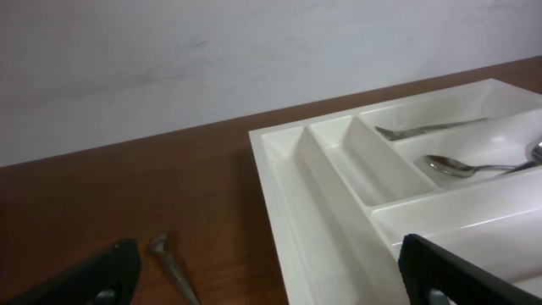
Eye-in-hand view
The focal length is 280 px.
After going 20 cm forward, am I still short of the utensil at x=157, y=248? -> No.
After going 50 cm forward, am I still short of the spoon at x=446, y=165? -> No.
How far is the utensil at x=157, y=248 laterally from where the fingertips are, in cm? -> Left: 13.3 cm.
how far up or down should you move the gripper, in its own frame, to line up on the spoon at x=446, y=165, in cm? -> Down: 10.1 cm.
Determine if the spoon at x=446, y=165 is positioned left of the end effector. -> No.
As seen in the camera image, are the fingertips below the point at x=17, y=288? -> No.
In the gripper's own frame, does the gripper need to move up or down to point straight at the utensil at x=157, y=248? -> Down.
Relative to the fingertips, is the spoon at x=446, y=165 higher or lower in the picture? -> Higher.
